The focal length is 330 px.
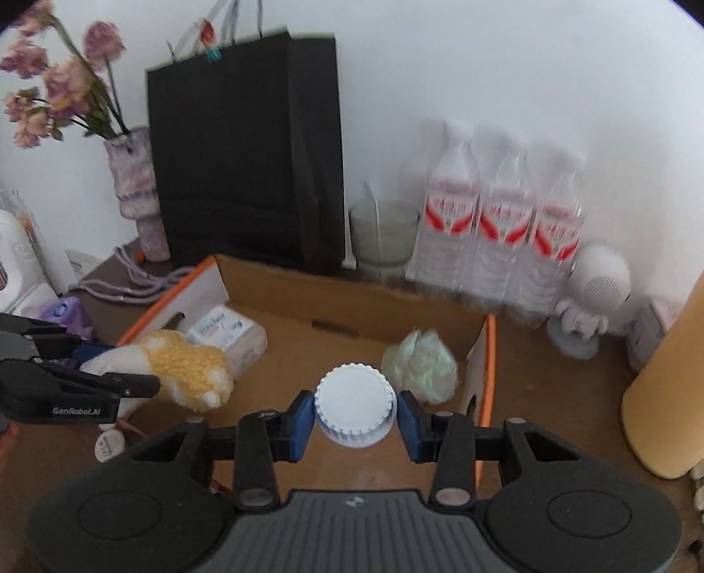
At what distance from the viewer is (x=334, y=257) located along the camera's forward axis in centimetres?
45.8

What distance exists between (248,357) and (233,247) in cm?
15.9

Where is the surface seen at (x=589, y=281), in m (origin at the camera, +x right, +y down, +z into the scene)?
(0.259, -0.012, 0.299)

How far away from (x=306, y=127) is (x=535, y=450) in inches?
13.12

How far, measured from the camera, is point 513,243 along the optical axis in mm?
332

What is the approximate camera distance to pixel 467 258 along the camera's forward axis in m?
0.37

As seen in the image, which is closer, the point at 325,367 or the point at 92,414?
the point at 92,414

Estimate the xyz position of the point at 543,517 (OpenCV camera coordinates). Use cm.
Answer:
(3.4, 4.0, 4.1)

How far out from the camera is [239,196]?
36.7 centimetres

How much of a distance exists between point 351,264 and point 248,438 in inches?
16.58

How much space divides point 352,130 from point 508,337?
1.039ft

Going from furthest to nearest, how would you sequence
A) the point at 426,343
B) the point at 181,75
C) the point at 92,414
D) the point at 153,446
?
1. the point at 181,75
2. the point at 426,343
3. the point at 92,414
4. the point at 153,446

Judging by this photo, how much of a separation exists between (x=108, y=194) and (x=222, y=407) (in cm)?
66.9

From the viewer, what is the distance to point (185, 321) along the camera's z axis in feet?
1.14

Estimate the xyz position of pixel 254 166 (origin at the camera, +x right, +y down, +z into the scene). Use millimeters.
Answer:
(-105, -131, 335)

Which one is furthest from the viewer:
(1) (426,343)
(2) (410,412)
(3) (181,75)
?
(3) (181,75)

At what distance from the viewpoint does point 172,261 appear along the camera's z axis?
482 millimetres

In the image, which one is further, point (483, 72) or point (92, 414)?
point (483, 72)

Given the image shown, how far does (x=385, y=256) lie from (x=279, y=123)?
0.19m

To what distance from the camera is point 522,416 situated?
0.28m

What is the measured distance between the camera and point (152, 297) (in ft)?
1.39

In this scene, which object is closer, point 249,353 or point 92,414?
point 92,414

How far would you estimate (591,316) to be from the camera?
12.93 inches
